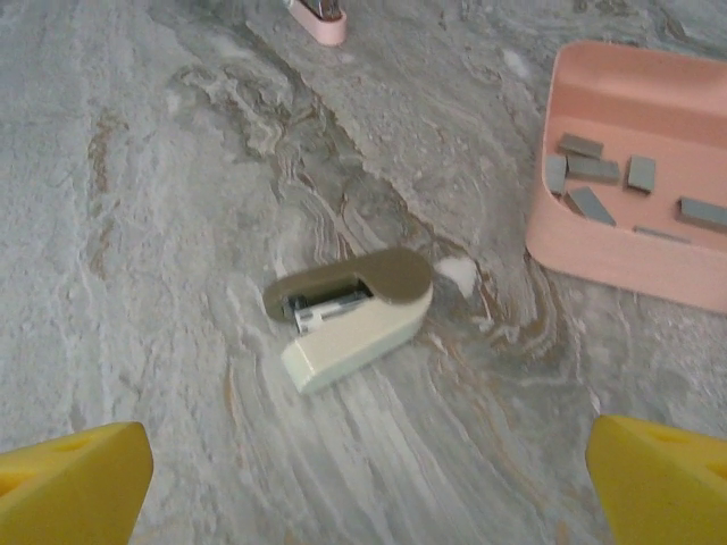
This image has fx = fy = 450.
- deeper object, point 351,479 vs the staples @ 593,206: The staples @ 593,206
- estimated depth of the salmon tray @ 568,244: 19 centimeters
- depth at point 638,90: 25 centimeters
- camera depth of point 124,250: 21 centimeters
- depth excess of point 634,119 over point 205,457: 10 centimeters
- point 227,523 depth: 15 centimeters
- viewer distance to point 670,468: 7 centimeters
